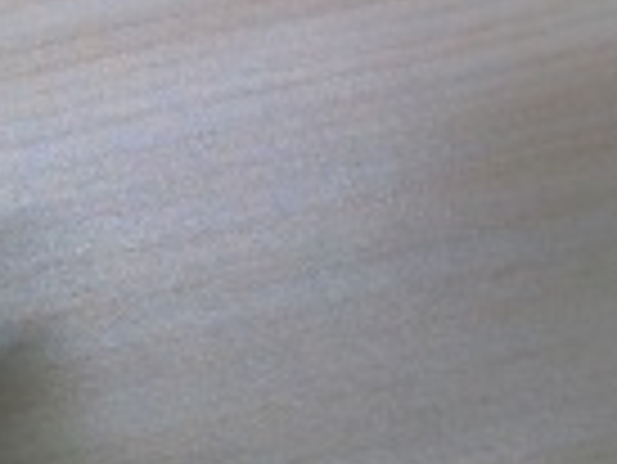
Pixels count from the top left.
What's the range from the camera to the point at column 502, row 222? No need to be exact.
11 cm
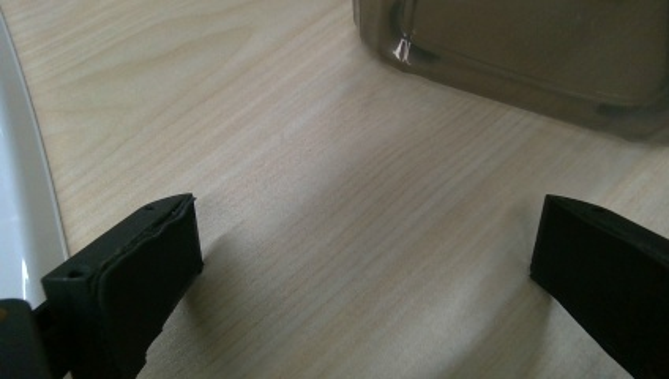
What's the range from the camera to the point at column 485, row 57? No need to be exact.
13 cm
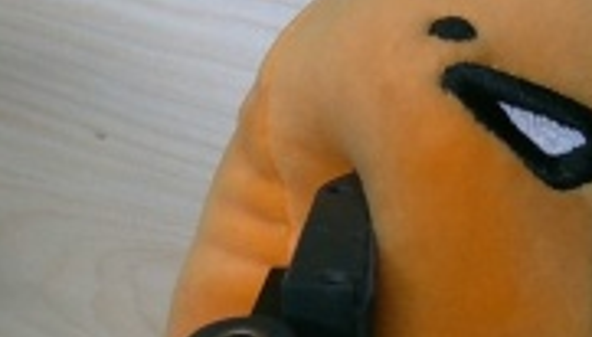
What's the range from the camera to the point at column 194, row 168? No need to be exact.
26 cm
